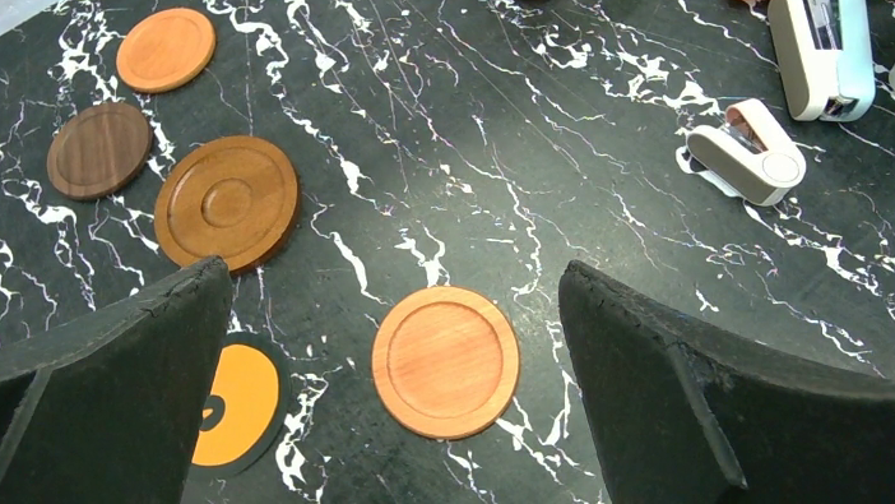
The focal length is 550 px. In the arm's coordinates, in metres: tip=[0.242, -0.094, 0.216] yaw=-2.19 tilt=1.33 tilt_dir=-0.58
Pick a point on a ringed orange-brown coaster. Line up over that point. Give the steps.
Ringed orange-brown coaster: at (446, 356)
Going straight down, the gripper lands at: (443, 377)
Gap right in the picture ~ 0.002 m
Gap up in the picture ~ 0.011 m
Picture right, in the arm's axes = (cos(yaw), sin(yaw)) = (cos(-2.19), sin(-2.19)) = (-0.580, -0.814)
Picture up, in the arm's axes = (-sin(yaw), cos(yaw)) = (0.814, -0.580)
Move = gap right * picture right + gap up * picture up = 0.002 * (-0.580, -0.814) + 0.011 * (0.814, -0.580) = (0.008, -0.008) m
Goal = tip + move = (0.242, -0.094) + (0.008, -0.008) = (0.250, -0.102) m
Distance to move = sqrt(0.008**2 + (-0.008)**2) = 0.011 m
Lined up before moving (within 0.02 m)? 0.011 < 0.02, so yes
